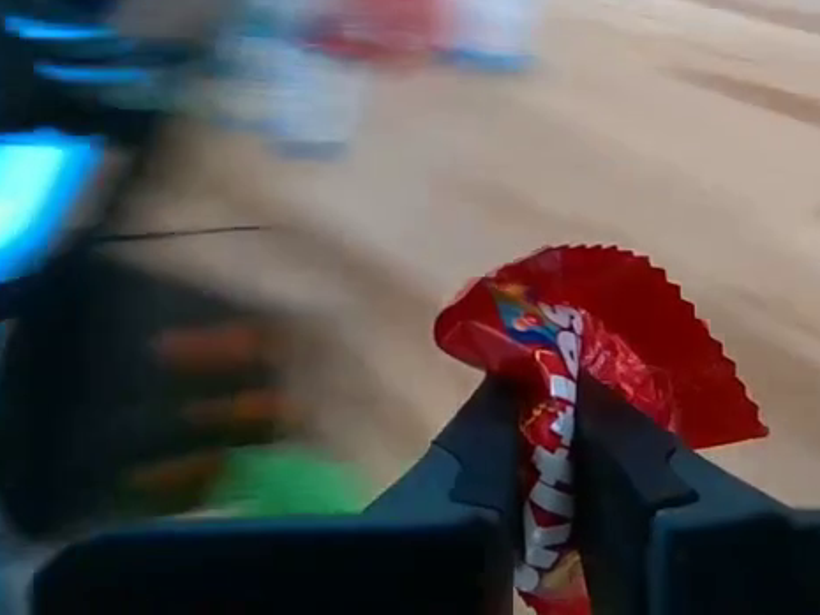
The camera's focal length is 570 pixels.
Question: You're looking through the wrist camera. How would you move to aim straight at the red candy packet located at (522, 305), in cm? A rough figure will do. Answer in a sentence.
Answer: Jog 1 cm to the left and 2 cm up.

